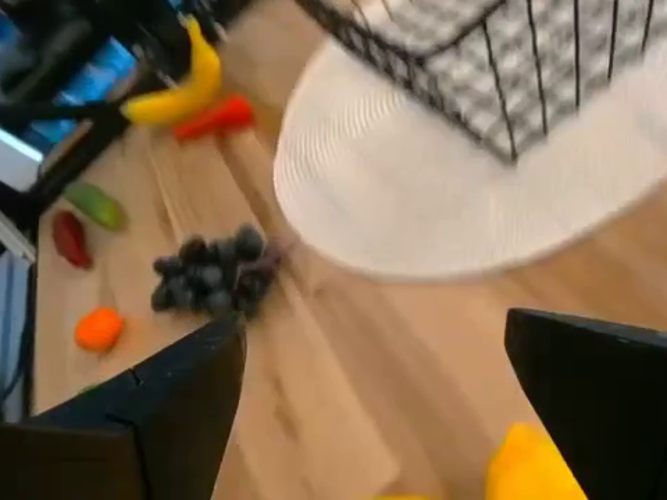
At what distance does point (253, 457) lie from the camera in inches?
11.93

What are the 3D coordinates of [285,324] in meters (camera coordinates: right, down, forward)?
(-0.037, 0.057, 0.343)

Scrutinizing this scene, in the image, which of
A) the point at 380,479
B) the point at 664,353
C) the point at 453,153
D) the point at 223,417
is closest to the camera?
the point at 664,353

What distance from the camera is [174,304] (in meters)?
0.409

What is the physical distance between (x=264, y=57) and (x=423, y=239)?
1.225ft

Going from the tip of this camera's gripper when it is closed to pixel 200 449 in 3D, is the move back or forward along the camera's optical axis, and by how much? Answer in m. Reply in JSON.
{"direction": "back", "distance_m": 0.031}

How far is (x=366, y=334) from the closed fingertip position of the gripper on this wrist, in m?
0.197

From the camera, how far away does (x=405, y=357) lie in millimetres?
280

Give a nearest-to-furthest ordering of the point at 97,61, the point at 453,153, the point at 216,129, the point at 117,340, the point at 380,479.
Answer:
the point at 380,479
the point at 453,153
the point at 117,340
the point at 216,129
the point at 97,61

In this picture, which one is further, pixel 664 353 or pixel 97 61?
pixel 97 61

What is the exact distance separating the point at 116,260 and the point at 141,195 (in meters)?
0.093

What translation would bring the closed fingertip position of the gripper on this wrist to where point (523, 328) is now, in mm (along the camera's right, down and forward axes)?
(31, -2, -11)

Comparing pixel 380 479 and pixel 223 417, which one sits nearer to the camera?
pixel 223 417

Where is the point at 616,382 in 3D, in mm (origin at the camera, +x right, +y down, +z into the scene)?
(45, 21, 71)

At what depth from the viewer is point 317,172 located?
405 millimetres

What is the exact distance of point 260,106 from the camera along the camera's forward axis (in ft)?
1.684

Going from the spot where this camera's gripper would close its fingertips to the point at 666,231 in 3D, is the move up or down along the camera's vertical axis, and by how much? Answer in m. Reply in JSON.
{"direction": "up", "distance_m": 0.029}

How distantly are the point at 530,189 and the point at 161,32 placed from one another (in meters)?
0.580

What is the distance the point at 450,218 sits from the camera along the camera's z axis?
0.308 m

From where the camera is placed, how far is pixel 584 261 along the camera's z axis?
0.250 meters

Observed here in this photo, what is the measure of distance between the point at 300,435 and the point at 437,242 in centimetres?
15.7

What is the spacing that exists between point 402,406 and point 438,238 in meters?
0.113

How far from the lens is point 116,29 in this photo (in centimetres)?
61.9

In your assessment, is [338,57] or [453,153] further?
[338,57]

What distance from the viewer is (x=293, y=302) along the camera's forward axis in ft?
1.147

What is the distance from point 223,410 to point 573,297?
21.9 cm

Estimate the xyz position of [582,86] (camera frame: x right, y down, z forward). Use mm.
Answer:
(169, -111, 302)
